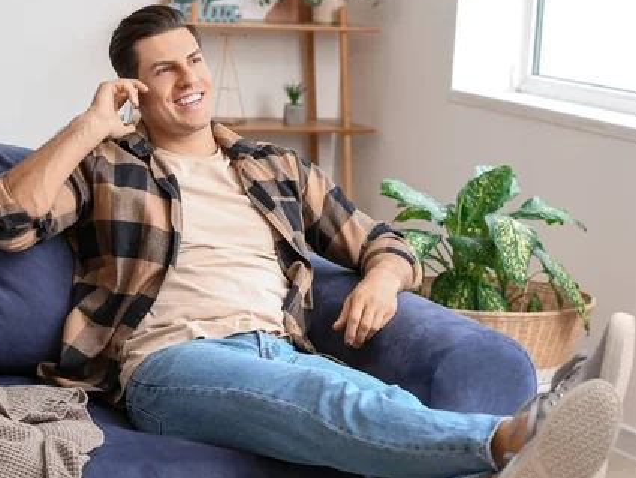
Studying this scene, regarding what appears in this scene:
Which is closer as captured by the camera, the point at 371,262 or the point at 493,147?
the point at 371,262

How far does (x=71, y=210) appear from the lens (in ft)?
11.7

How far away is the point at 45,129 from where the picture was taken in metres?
6.79

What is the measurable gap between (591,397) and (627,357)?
216 mm

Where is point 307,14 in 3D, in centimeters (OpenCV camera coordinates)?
(-4, -83, 716)

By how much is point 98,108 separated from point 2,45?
10.2 ft

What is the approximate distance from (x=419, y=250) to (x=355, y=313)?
942 millimetres

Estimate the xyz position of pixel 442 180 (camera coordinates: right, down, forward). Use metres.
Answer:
(0.41, -0.19, 6.41)

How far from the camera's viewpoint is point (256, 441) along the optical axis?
3.10 meters

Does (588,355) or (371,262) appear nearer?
(588,355)

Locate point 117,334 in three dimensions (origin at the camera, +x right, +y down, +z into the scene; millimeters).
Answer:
(-367, 175, 3540)

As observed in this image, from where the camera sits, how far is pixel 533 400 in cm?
265

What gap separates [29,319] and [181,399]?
535 mm

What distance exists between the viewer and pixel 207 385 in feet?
10.4

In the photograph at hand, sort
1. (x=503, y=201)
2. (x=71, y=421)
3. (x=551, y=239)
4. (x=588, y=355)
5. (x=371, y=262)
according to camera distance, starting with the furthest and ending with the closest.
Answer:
1. (x=551, y=239)
2. (x=503, y=201)
3. (x=371, y=262)
4. (x=71, y=421)
5. (x=588, y=355)

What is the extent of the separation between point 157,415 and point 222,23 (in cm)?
361

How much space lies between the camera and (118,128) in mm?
3672

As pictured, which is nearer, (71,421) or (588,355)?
(588,355)

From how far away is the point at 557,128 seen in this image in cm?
555

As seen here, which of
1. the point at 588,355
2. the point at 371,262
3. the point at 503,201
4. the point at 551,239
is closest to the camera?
the point at 588,355

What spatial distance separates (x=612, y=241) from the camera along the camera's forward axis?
5.18 meters

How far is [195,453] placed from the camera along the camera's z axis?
122 inches

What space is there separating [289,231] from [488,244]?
0.82 metres
